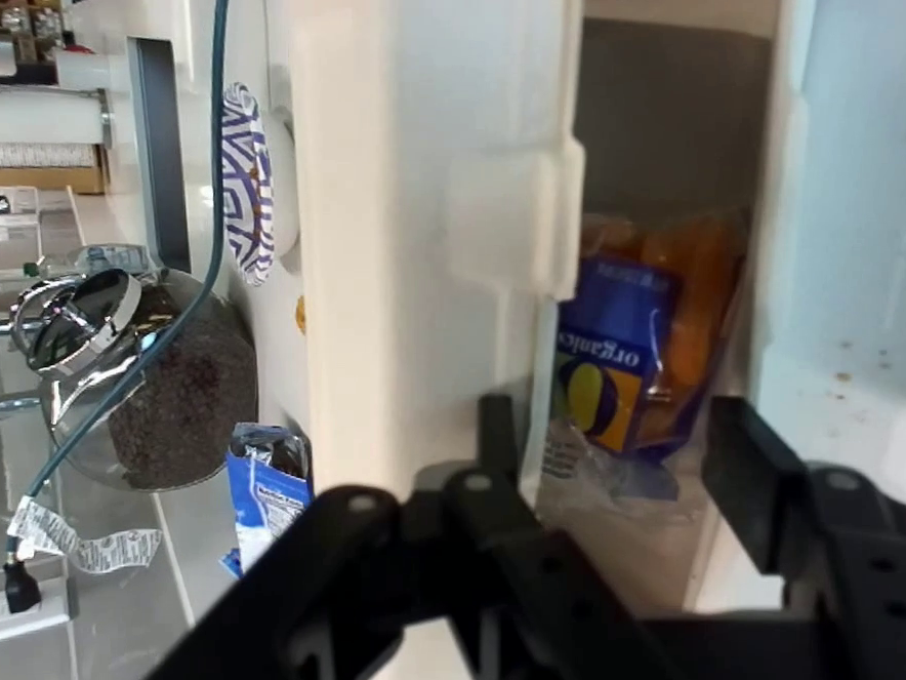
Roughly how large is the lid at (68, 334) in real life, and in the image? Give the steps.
Real size ≈ 13.0 cm
Edges: (34, 369), (128, 274)
Size in pixels = √((128 - 34)² + (369 - 274)²) = 134 px
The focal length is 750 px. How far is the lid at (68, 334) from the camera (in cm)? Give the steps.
Distance = focal length · real size / size in pixels = 750 · 13.0 / 134 = 72.8 cm
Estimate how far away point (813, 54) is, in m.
0.188
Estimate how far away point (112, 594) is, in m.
0.752
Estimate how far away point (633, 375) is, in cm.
20.9
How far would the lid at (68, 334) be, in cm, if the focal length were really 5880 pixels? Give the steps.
Distance = focal length · real size / size in pixels = 5880 · 13.0 / 134 = 570.4 cm
